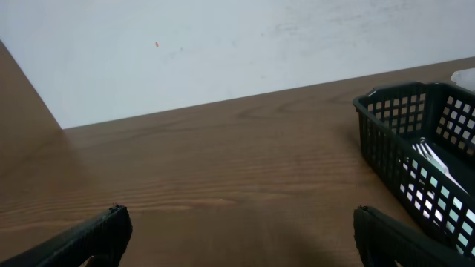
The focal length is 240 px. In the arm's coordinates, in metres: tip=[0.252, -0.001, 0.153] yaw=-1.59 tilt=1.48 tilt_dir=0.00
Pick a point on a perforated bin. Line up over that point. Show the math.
Perforated bin: pixel (411, 111)
Where the gripper would land: below the picture
Gap right in the picture ≈ 0.238 m
Gap up in the picture ≈ 0.255 m
Picture right, in the arm's axes = (cos(yaw), sin(yaw)) = (cos(-1.59), sin(-1.59)) = (-0.019, -1.000)
Picture up, in the arm's axes = (-sin(yaw), cos(yaw)) = (1.000, -0.019)
Move = gap right × picture right + gap up × picture up = 0.238 × (-0.019, -1.000) + 0.255 × (1.000, -0.019) = (0.250, -0.243) m
Target = tip + move = (0.252, -0.001) + (0.250, -0.243) = (0.502, -0.244) m
Distance to move = √(0.250² + (-0.243)²) = 0.349 m
Already lined up (within 0.02 m)? 0.349 ≥ 0.02, so no
